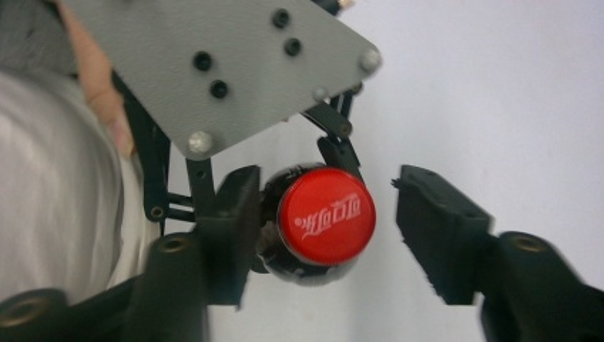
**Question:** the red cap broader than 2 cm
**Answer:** yes

